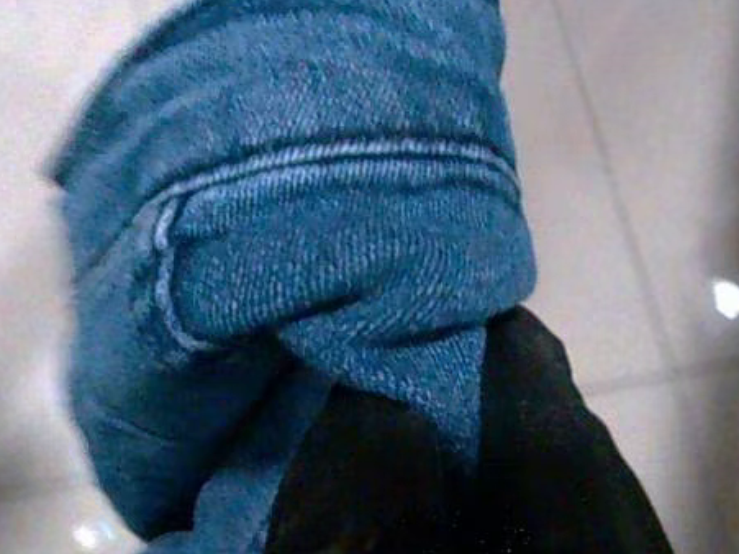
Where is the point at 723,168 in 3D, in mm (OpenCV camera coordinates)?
(488, -150, 898)

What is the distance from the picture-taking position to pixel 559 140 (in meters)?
0.834

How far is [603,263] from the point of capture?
813 millimetres

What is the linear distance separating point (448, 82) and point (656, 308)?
2.694ft

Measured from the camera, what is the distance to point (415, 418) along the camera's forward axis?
2.53 inches

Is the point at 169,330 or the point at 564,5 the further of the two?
the point at 564,5

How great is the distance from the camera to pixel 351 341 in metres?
0.066

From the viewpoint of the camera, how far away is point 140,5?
2.370 feet

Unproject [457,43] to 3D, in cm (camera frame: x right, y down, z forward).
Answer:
(1.1, -3.0, 8.4)

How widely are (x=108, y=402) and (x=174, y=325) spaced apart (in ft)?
0.110

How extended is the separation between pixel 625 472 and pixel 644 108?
3.028ft

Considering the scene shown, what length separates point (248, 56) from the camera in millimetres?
79

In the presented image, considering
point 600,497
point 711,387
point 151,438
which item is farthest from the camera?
point 711,387

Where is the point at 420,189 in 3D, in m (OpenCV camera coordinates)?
(0.005, -0.009, 0.071)

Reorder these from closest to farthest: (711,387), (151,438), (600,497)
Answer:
1. (600,497)
2. (151,438)
3. (711,387)

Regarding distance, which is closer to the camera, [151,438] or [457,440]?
[457,440]

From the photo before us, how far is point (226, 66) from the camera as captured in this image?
79 mm

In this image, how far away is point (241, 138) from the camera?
0.070 meters

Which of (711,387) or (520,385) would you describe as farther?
(711,387)

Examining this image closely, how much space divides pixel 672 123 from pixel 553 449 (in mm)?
944

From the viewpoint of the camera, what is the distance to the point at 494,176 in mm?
78

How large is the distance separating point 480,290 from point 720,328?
888mm

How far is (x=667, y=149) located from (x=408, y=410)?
0.922 metres
